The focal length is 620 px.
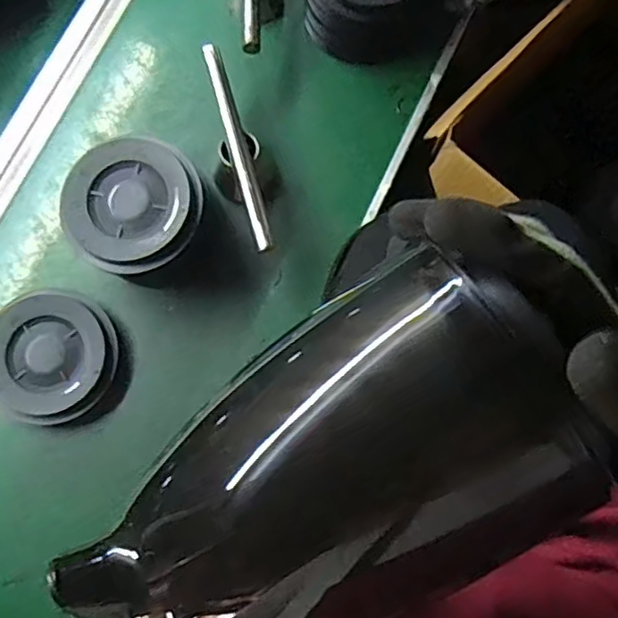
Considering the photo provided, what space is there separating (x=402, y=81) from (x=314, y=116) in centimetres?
10.0

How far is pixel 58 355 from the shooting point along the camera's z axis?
1.868 feet

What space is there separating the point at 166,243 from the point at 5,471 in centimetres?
26.6

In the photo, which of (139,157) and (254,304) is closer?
(139,157)

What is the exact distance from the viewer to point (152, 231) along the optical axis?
527 millimetres

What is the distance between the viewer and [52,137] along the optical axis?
62.8cm

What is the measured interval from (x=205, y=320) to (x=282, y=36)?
313 millimetres

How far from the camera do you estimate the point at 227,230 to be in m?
0.603

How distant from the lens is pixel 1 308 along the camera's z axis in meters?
0.584

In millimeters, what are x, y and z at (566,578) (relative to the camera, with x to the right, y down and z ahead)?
(183, 191, 437)

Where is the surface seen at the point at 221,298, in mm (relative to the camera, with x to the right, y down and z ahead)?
(-85, -10, 599)

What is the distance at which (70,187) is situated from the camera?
0.526 metres

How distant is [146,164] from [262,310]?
17.2 cm

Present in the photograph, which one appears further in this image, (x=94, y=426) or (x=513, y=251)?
(x=94, y=426)

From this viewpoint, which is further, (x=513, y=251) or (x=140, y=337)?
(x=140, y=337)

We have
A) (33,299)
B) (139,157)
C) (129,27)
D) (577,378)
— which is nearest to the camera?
(577,378)

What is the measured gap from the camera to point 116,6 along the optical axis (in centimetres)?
65.6

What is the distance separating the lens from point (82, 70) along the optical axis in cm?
64.6

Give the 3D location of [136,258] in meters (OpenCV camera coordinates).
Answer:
(-0.147, -0.043, 0.524)

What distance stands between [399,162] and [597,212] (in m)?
0.325

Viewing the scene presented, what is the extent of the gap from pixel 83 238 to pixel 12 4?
32.7 cm

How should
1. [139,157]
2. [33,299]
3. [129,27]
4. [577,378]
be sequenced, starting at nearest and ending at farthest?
[577,378] < [139,157] < [33,299] < [129,27]

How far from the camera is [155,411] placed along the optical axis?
59.7cm
